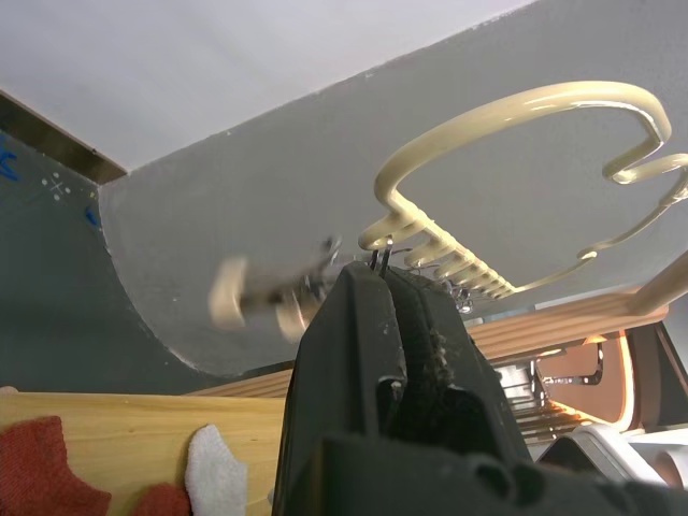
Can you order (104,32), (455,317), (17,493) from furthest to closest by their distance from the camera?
(104,32), (17,493), (455,317)

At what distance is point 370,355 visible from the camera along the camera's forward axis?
63 millimetres

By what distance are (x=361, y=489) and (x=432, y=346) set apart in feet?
0.093

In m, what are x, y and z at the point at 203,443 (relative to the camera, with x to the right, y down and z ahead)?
(-0.109, 0.145, 0.331)

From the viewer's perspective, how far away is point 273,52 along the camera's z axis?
743 mm

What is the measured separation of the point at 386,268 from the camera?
9.0 centimetres

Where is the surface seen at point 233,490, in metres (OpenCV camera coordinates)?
(-0.085, 0.183, 0.331)

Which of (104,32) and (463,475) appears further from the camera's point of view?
(104,32)

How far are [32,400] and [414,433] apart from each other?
11.13 inches

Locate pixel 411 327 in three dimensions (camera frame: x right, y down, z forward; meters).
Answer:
(0.012, 0.012, 0.072)

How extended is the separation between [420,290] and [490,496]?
0.038 metres

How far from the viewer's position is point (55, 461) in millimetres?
250

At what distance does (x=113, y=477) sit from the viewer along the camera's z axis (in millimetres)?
270

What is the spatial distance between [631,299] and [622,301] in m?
0.012

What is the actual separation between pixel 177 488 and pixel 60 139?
80.2 centimetres

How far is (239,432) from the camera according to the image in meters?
0.369

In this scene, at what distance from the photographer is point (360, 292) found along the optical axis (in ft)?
0.245

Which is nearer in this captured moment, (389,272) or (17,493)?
(389,272)

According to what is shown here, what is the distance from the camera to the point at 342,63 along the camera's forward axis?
79.1 centimetres

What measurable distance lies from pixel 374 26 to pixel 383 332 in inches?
30.95

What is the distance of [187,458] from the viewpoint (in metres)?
0.318

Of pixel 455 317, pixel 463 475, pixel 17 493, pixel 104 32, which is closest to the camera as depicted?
pixel 463 475

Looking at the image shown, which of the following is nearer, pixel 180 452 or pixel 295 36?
pixel 180 452
